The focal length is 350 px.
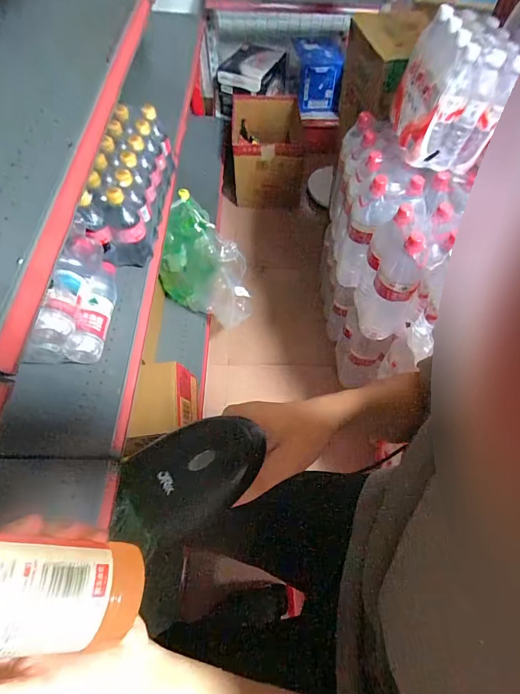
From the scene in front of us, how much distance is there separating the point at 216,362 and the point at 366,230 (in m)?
0.695

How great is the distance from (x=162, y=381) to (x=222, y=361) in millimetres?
448

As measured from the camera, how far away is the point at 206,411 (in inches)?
50.36

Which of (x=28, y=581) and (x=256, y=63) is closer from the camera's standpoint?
(x=28, y=581)

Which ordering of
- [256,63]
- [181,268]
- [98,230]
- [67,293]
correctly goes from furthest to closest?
[256,63] → [181,268] → [98,230] → [67,293]

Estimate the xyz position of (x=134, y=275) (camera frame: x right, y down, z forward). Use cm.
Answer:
(-28.1, -15.6, 83.7)

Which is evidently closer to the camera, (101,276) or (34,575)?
(34,575)

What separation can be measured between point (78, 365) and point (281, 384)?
2.633 feet

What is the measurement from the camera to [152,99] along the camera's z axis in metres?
2.213

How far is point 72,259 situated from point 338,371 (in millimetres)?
904

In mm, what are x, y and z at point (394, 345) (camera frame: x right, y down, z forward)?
(357, 1, 917)

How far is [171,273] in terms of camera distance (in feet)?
3.894

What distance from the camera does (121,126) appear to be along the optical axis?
2.856 ft

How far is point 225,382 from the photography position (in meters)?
1.337

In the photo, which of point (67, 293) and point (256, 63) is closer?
point (67, 293)

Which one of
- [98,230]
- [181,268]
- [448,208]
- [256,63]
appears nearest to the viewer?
[98,230]

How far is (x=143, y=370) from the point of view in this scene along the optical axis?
91.4cm

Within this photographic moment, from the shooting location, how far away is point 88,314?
0.692 metres

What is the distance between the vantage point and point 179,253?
114.3 cm

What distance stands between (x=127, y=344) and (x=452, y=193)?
0.893 m

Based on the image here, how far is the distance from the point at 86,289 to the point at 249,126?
1.788 meters

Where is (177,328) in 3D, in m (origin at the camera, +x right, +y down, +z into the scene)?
(-0.274, -0.055, 1.224)

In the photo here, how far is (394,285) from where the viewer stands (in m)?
0.847
